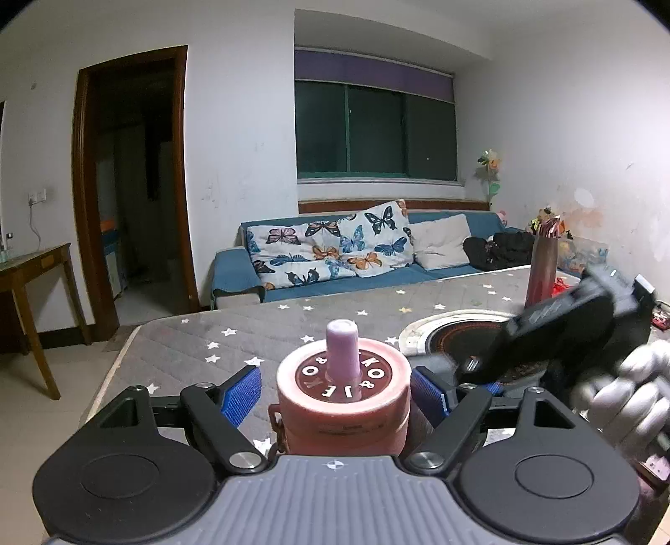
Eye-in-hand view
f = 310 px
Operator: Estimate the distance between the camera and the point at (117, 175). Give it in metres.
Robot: around 3.06 metres
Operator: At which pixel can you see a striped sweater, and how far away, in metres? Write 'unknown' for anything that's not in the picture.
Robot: unknown
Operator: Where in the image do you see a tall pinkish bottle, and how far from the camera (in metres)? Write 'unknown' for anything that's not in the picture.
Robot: (542, 268), 0.52 metres
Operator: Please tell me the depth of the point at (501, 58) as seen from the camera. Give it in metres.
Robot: around 2.01 metres
